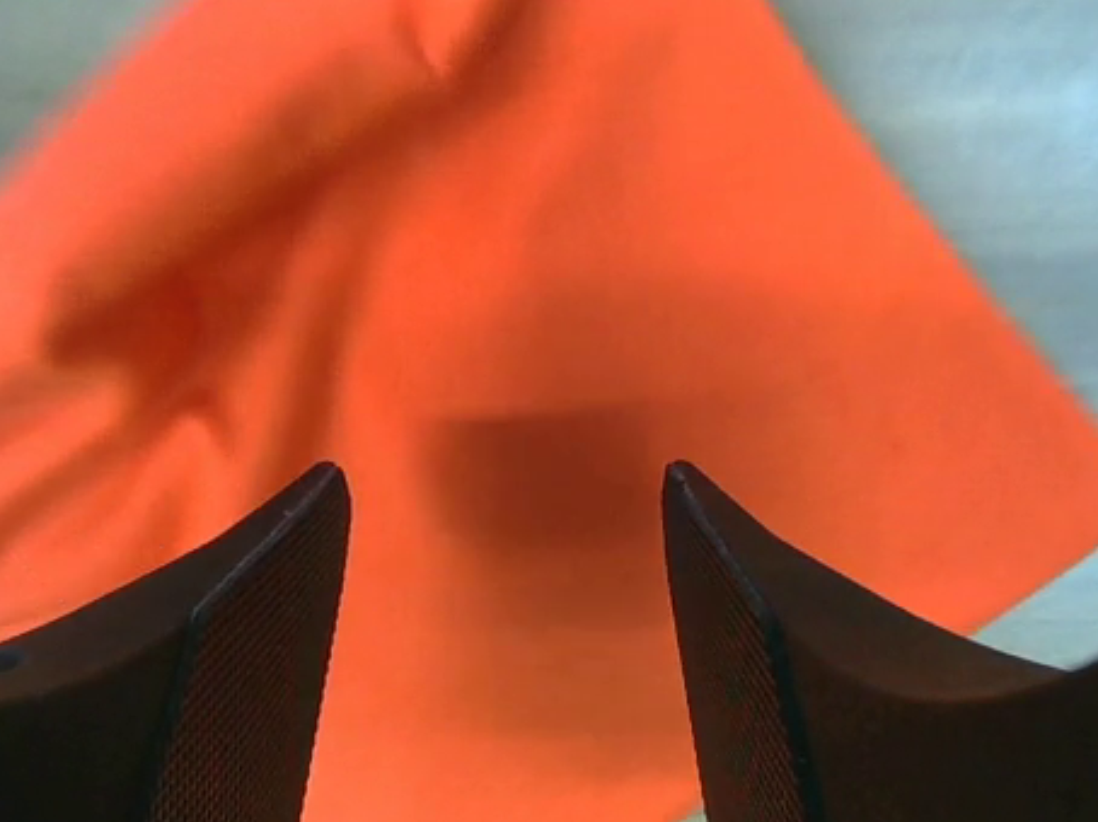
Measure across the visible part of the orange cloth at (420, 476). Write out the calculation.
Actual size ≈ 17.9 cm
Endpoints: (119, 64), (671, 820)
Size in pixels = √((671 - 119)² + (820 - 64)²) = 936 px
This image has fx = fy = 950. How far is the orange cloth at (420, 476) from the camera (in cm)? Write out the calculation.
Depth = focal length × actual size / size in pixels = 950 × 17.9 / 936 = 18.2 cm
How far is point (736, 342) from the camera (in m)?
0.186
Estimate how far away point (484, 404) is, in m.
0.195
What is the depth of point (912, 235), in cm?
17.9
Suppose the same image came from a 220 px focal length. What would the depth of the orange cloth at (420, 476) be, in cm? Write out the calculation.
Depth = focal length × actual size / size in pixels = 220 × 17.9 / 936 = 4.2 cm
